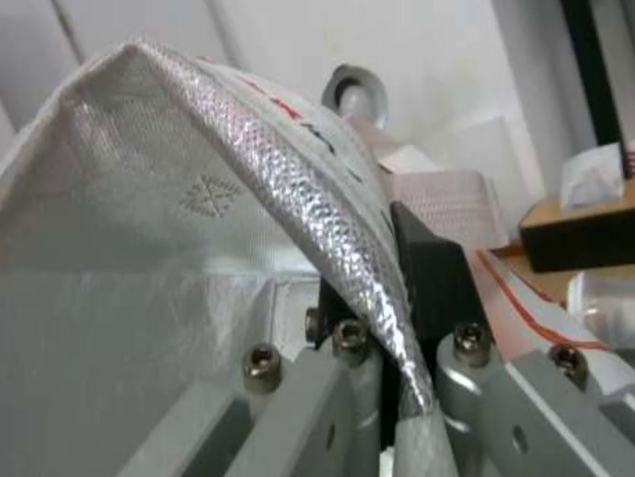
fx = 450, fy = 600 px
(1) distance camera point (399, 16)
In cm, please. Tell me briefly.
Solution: Measured from the camera, point (399, 16) is 93.4 centimetres away.
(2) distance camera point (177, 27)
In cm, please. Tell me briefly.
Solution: Measured from the camera, point (177, 27) is 131.9 centimetres away.
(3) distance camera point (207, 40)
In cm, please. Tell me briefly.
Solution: Measured from the camera, point (207, 40) is 137.8 centimetres away.
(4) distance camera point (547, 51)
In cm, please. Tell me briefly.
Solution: Measured from the camera, point (547, 51) is 86.0 centimetres away.
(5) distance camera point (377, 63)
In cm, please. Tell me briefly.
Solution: Measured from the camera, point (377, 63) is 102.1 centimetres away.
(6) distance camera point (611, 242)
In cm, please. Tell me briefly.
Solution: Measured from the camera, point (611, 242) is 67.9 centimetres away.
